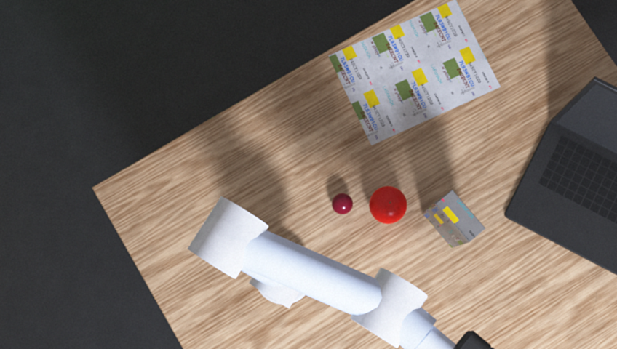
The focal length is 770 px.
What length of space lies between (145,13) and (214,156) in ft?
3.415

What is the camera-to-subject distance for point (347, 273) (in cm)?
119.0

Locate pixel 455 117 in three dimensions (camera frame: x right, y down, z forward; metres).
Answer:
(0.302, -0.118, 1.576)

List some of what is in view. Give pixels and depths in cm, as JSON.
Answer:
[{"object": "box", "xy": [453, 219], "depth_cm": 137.3}, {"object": "ball", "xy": [342, 203], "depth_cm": 150.5}]

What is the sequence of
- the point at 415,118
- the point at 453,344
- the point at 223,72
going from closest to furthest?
the point at 453,344, the point at 415,118, the point at 223,72

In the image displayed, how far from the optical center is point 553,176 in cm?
154.5

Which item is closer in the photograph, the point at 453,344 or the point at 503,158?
the point at 453,344

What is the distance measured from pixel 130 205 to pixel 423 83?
65.0 cm

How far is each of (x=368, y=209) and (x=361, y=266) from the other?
115 mm

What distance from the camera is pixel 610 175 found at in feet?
5.071

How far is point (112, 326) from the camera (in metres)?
2.277

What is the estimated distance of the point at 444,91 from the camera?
1585mm

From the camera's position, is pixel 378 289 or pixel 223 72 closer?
pixel 378 289

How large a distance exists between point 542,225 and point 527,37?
39.7cm

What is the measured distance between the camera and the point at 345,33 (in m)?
2.421

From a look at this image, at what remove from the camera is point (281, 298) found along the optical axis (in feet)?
4.473

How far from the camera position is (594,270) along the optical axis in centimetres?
152.9

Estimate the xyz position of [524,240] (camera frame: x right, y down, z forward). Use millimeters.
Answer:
(435, 132, 1537)
